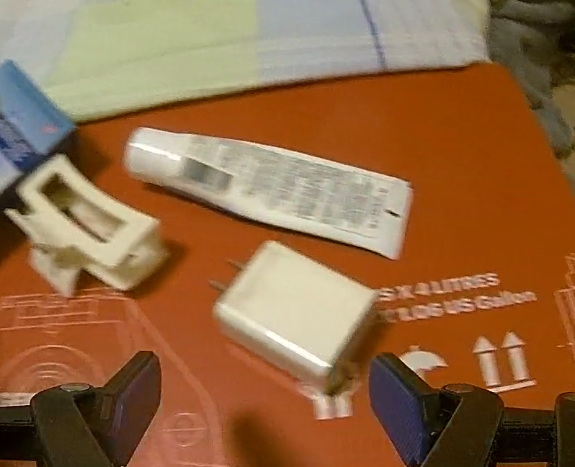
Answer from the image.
**Question:** Tell me which of pixel <217, 200> and the charger seen at <296, 313> is more distant from the lens.
**Answer:** That would be pixel <217, 200>.

**Question:** Pixel <247, 421> and pixel <210, 143>: which of them is farther from the lens?
**Answer:** Pixel <210, 143>.

**Question:** the camera and pixel <413, 367> less than 430 millimetres apart?
**Answer:** Yep

**Question:** Need the farther of pixel <153, 89> and pixel <120, 211> from the camera.
**Answer:** Pixel <153, 89>, by depth.

**Question:** What's the camera depth reading for pixel <127, 437>? No need to be exact.
**Answer:** 100 millimetres or so.

